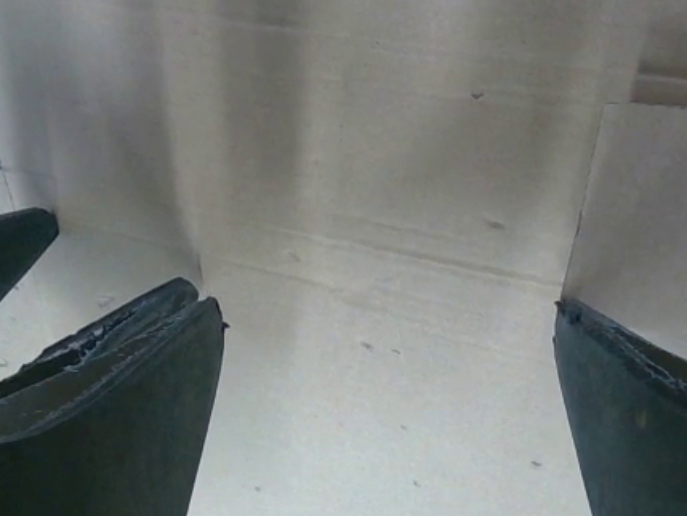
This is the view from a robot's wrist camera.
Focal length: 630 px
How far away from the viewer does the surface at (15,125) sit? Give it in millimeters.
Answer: Estimated at 217 millimetres.
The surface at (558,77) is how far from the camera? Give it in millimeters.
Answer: Roughly 136 millimetres from the viewpoint.
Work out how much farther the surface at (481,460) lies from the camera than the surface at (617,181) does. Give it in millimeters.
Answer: The gap is 64 millimetres.
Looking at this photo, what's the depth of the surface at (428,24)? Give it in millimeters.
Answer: About 143 millimetres from the camera.
